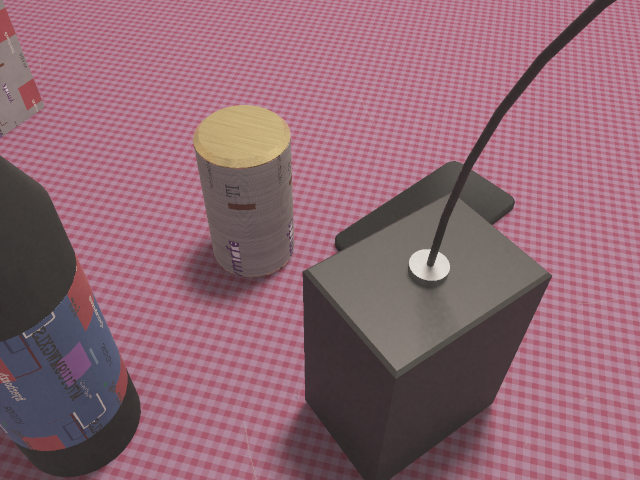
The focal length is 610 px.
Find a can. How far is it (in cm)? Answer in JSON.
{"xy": [247, 188], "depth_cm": 41.0}
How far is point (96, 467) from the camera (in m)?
0.381
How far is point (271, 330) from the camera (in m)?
0.453
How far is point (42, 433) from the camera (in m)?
0.334
